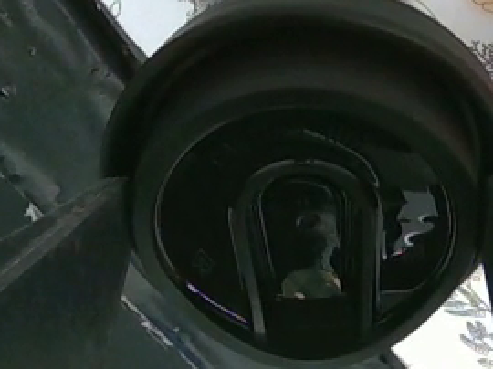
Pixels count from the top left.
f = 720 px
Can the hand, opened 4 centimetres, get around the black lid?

Nope

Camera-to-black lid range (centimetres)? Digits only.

13.3

